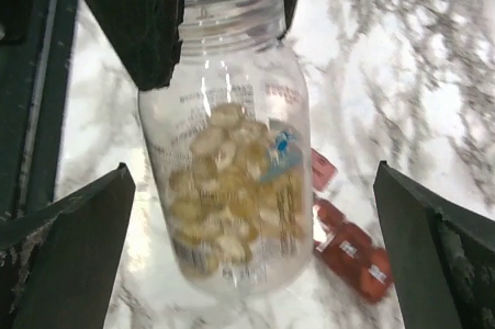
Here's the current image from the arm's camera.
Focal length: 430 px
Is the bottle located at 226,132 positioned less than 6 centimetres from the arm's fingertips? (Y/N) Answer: Y.
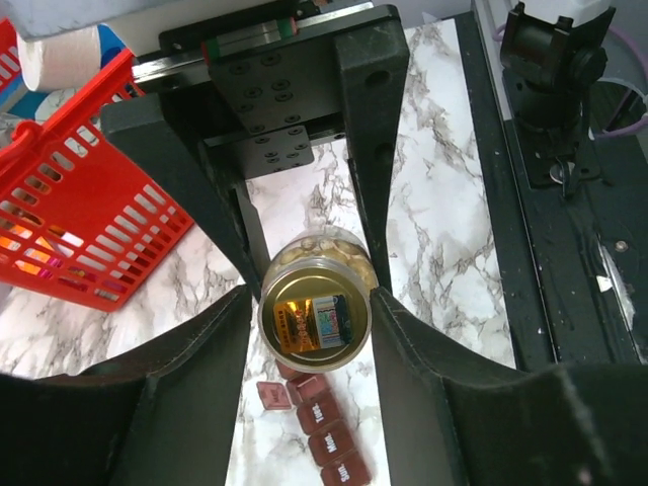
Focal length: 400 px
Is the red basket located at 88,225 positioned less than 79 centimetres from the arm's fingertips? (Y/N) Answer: Y.
